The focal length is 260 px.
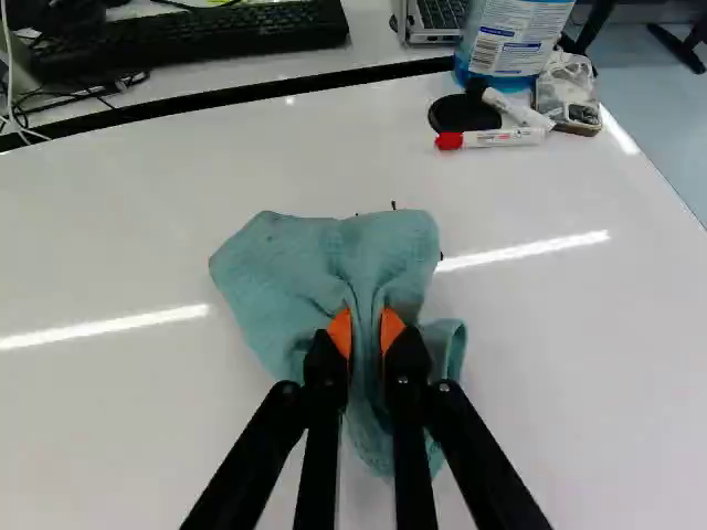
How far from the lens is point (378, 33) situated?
396 millimetres

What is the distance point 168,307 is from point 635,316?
41.1 centimetres

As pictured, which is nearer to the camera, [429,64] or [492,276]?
[492,276]

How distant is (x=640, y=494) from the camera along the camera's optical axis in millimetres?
173

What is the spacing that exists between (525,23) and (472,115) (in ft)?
0.314

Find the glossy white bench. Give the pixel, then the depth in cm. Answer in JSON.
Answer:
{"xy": [565, 330], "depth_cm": 22.0}

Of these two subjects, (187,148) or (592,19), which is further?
(592,19)

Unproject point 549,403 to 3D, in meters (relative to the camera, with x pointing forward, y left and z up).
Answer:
(0.198, -0.142, -0.098)

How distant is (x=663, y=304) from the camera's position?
0.749ft

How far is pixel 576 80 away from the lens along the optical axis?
0.338 metres

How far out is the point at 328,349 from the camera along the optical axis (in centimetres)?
13.4

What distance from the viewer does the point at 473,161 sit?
29.7 cm

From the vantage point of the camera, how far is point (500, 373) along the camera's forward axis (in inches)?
8.15

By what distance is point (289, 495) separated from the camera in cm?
17.7

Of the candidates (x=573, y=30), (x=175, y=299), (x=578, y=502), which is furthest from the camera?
(x=573, y=30)

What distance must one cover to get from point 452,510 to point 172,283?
11.26 inches

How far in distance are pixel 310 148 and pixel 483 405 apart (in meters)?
0.310

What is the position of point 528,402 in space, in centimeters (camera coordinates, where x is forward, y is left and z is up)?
(19.8, -12.6, -9.7)
